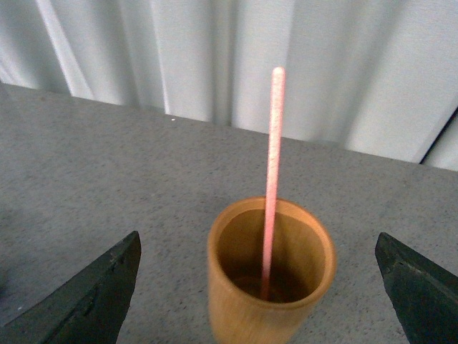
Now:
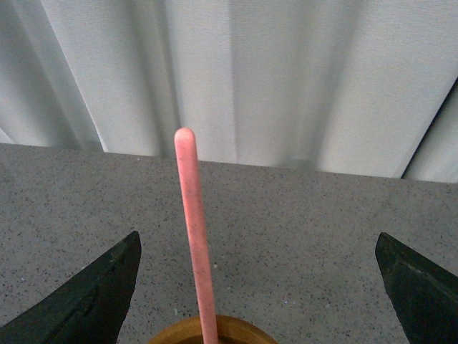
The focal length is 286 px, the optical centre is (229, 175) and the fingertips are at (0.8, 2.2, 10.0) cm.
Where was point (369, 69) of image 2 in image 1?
[401, 61]
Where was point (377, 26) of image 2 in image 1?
[412, 26]
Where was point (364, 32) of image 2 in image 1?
[400, 30]
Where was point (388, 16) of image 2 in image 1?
[422, 18]
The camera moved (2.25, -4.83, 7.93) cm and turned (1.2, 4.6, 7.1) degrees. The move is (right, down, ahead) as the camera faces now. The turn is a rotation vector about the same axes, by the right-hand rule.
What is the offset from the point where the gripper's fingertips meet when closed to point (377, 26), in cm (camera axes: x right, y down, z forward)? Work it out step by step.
Same point in image 1: (412, 26)
Lens distortion: small
Corrected for the turn = (412, 26) rotated by (-1.2, -4.6, -7.1) degrees = (361, 21)
Disparity in x = 361 - 377 = -16 px
Pixels from centre = 361 - 229 = 132 px
Depth = (focal length * move right - pixels from centre * move ahead) / disparity = (286 * 2.25 - 132 * 7.93) / (-16) = (643.5 - 1046.76) / (-16) = -403.26 / (-16) = 25.2 cm
Right of the camera ≈ 13.2 cm
Down from the camera ≈ -13.3 cm
Offset = (right, down, depth) - fingertips = (13.2, -13.3, 25.2) - (0.8, 2.2, 10.0) = (12.4, -15.5, 15.2) cm
Between the fingers? no
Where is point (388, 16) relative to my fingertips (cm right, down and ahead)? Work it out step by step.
Same point in image 1: (422, 18)
Lens distortion: small
Corrected for the turn = (422, 18) rotated by (-1.2, -4.6, -7.1) degrees = (369, 13)
Disparity in x = 369 - 388 = -19 px
Pixels from centre = 369 - 229 = 140 px
Depth = (focal length * move right - pixels from centre * move ahead) / disparity = (286 * 2.25 - 140 * 7.93) / (-19) = (643.5 - 1110.2) / (-19) = -466.7 / (-19) = 24.6 cm
Right of the camera ≈ 13.9 cm
Down from the camera ≈ -13.9 cm
Offset = (right, down, depth) - fingertips = (13.9, -13.9, 24.6) - (0.8, 2.2, 10.0) = (13.1, -16.1, 14.6) cm
Between the fingers? no
